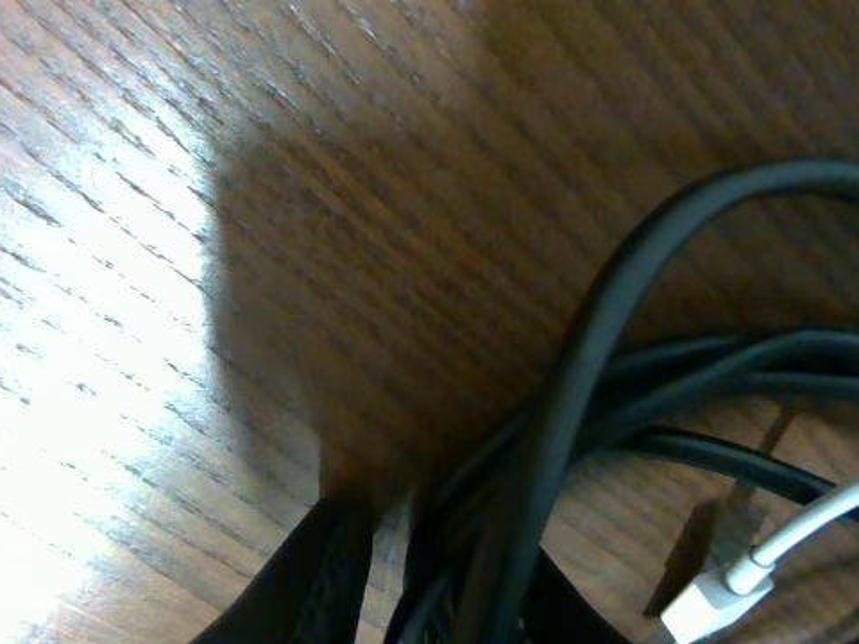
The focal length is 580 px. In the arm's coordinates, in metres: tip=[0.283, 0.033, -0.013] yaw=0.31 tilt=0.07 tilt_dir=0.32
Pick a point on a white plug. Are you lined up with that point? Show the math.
White plug: pixel (720, 591)
Going straight down, the gripper lands at: (403, 528)
Offset right in the picture ≈ 0.054 m
Offset up in the picture ≈ -0.011 m
Picture right, in the arm's axes = (cos(yaw), sin(yaw)) = (cos(0.31), sin(0.31)) = (0.952, 0.305)
Picture up, in the arm's axes = (-sin(yaw), cos(yaw)) = (-0.305, 0.952)
Move = offset right × picture right + offset up × picture up = 0.054 × (0.952, 0.305) + (-0.011) × (-0.305, 0.952) = (0.055, 0.006) m
Target = tip + move = (0.283, 0.033) + (0.055, 0.006) = (0.338, 0.039) m
Length of the move = √(0.055² + 0.006²) = 0.055 m
Lined up (within 0.02 m)? 0.055 ≥ 0.02, so no
